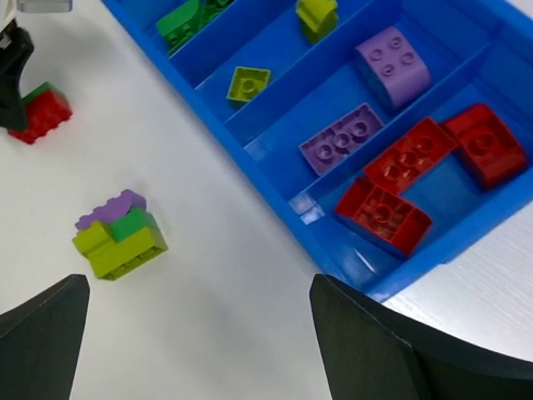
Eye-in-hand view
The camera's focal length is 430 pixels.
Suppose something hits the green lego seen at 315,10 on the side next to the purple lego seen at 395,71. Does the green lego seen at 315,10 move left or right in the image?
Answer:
left
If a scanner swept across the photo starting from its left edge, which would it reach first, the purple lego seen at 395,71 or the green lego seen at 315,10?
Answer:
the green lego
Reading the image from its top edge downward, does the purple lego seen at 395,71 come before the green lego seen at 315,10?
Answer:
no
